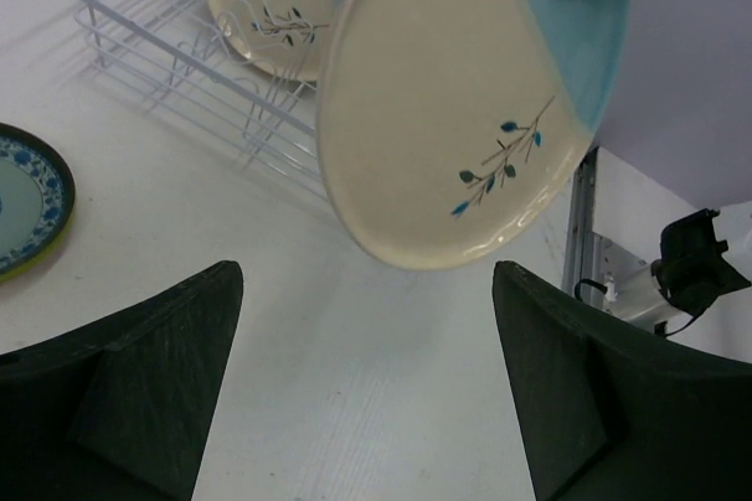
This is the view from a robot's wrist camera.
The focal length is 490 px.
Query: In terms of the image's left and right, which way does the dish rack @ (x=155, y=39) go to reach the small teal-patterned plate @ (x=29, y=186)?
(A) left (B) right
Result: A
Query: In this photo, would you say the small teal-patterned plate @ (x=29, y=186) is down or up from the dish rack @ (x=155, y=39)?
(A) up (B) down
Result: B
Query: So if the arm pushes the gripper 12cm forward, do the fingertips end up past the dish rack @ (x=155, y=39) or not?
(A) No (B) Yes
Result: A
